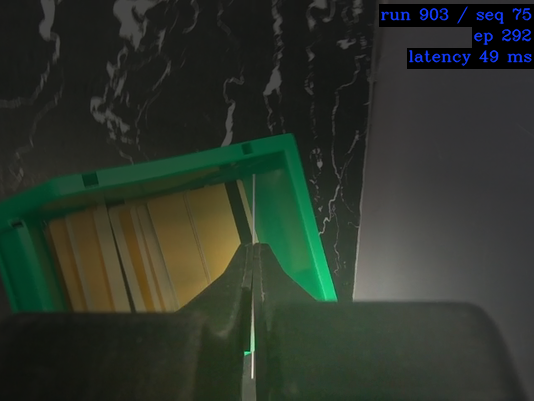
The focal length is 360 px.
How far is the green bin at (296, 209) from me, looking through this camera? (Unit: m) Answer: 0.235m
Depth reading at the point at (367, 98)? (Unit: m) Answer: 0.376m
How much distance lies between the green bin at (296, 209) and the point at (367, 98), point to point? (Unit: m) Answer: 0.198m
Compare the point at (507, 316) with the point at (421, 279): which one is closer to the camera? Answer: the point at (507, 316)
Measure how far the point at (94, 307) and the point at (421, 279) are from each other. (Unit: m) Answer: 0.263m
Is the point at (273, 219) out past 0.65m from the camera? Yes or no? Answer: no
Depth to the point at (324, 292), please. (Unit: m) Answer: 0.233m
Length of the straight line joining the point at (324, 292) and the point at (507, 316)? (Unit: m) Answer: 0.136m
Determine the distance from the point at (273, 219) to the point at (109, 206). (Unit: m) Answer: 0.113m
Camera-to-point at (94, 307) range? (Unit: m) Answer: 0.225m
